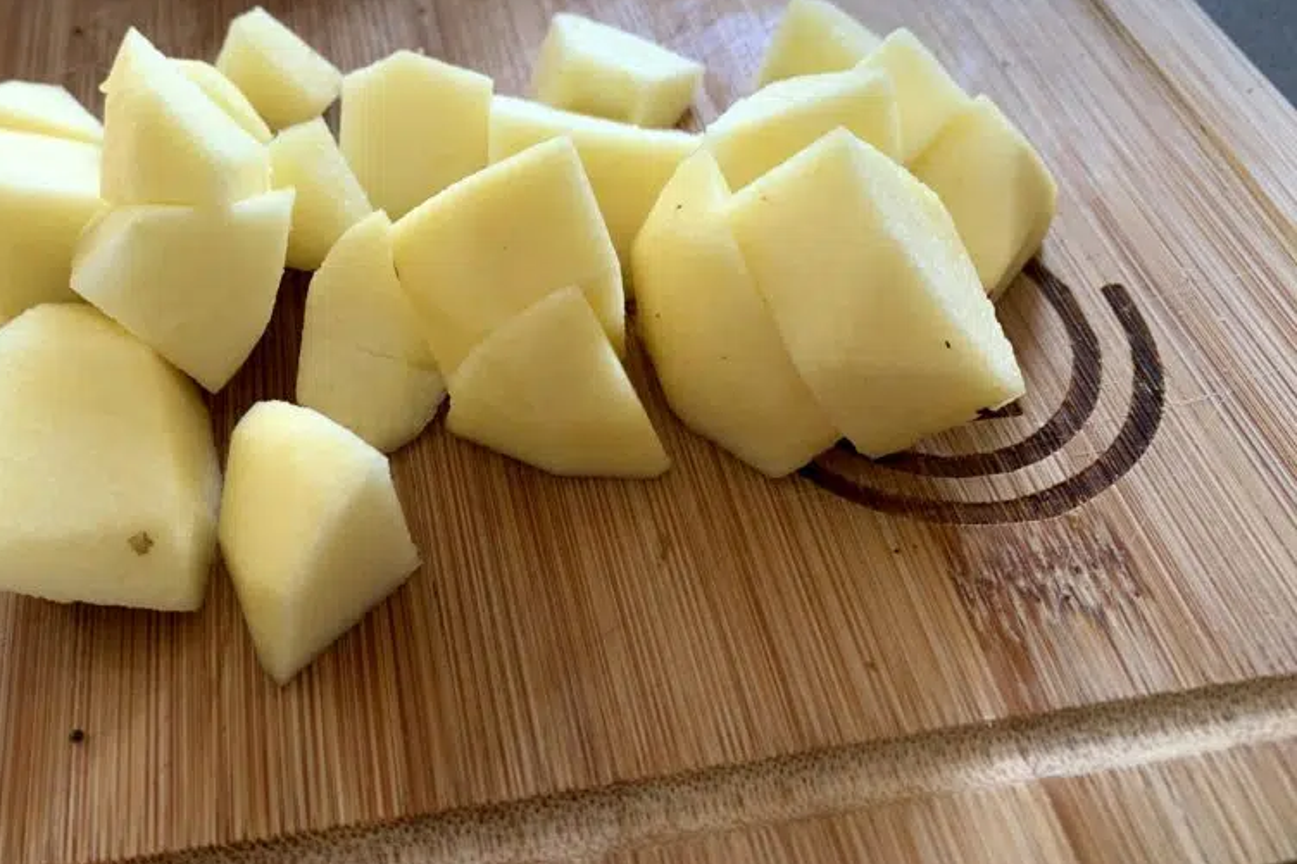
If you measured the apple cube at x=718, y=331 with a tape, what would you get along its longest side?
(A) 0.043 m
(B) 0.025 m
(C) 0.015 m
(A)
